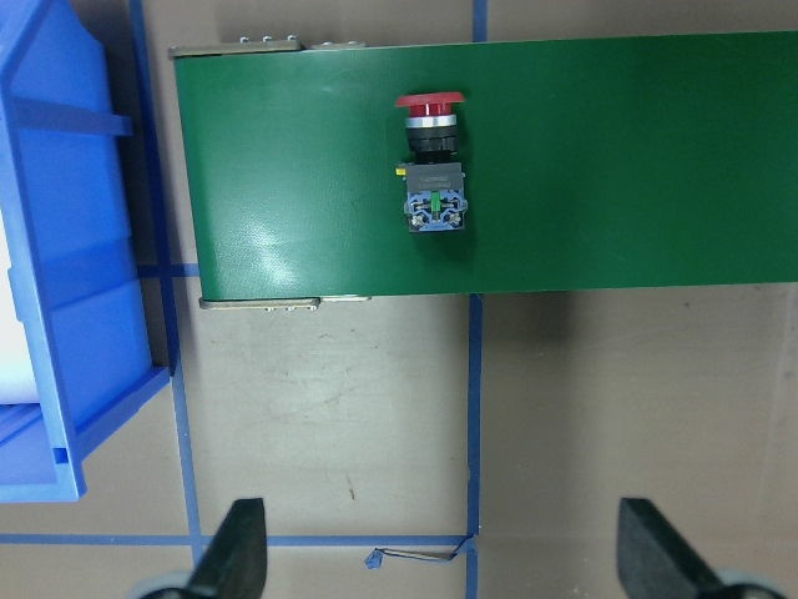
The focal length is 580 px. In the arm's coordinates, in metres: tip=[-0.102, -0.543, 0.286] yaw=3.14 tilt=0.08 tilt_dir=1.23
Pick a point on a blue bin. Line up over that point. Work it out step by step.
Blue bin: at (79, 373)
Where the gripper would land: (430, 306)
Offset right in the picture ≈ -0.220 m
Offset up in the picture ≈ -0.018 m
Picture right, in the arm's axes = (cos(yaw), sin(yaw)) = (cos(3.14), sin(3.14)) = (-1.000, 0.002)
Picture up, in the arm's axes = (-sin(yaw), cos(yaw)) = (-0.002, -1.000)
Move = offset right × picture right + offset up × picture up = -0.220 × (-1.000, 0.002) + (-0.018) × (-0.002, -1.000) = (0.220, 0.018) m
New position = tip + move = (-0.102, -0.543) + (0.220, 0.018) = (0.118, -0.525) m
Length of the move = √(0.220² + 0.018²) = 0.221 m
Lined up to begin with (within 0.02 m)? 0.221 ≥ 0.02, so no
